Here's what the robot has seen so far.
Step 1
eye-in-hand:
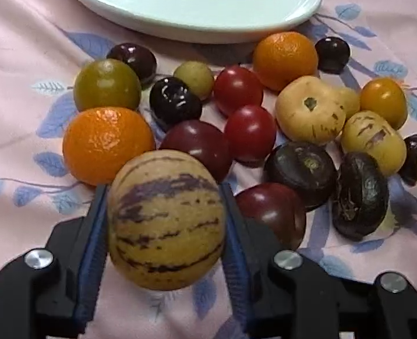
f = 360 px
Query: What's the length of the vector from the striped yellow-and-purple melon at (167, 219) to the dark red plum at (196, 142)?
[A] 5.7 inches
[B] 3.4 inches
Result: B
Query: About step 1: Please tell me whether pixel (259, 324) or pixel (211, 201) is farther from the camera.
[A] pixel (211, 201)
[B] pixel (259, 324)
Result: A
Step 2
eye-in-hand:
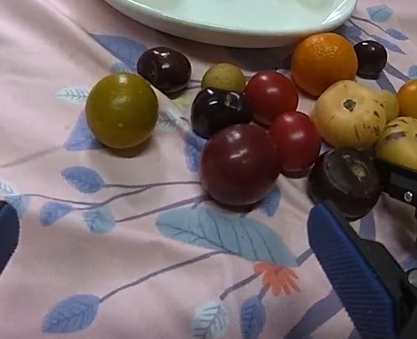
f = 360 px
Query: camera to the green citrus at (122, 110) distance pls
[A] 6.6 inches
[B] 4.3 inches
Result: A
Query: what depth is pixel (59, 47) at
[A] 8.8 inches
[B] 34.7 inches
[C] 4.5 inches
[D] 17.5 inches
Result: A
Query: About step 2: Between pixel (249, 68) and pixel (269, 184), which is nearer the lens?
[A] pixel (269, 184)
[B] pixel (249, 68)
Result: A
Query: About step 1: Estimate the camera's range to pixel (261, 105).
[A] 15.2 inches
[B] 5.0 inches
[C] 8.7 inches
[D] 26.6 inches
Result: C
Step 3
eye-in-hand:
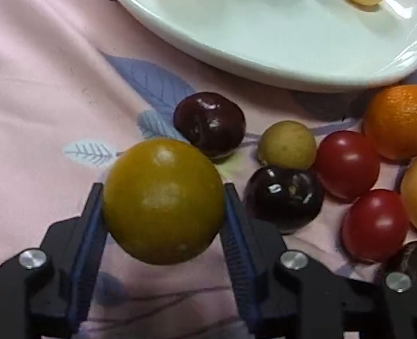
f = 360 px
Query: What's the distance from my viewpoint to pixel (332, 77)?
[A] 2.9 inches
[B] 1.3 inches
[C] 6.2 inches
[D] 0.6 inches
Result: C
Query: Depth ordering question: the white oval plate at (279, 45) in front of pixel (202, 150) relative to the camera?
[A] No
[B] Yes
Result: A
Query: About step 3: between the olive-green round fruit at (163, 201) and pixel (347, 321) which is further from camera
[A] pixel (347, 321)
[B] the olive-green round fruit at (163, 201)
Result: B
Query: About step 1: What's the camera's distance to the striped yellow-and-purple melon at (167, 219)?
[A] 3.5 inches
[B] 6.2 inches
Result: A
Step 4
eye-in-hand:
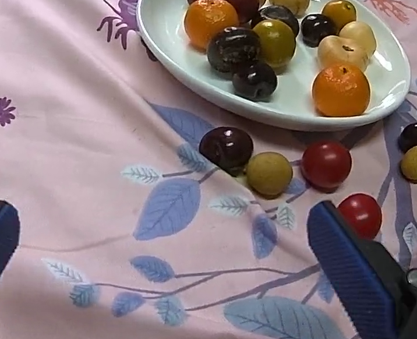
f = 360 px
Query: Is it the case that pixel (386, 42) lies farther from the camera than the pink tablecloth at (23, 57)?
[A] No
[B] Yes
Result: B
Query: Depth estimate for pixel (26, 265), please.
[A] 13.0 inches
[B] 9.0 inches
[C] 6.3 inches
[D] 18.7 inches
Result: C
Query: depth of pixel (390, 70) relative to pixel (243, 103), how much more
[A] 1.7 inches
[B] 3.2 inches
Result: B
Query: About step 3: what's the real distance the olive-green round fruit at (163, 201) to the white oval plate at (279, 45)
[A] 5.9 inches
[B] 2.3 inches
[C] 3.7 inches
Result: A
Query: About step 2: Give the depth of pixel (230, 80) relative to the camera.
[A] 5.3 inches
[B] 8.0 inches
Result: B
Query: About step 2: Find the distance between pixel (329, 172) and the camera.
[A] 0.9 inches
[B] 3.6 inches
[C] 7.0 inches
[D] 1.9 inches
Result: C
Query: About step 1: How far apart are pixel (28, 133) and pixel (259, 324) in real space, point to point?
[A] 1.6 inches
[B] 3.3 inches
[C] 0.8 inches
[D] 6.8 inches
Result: D
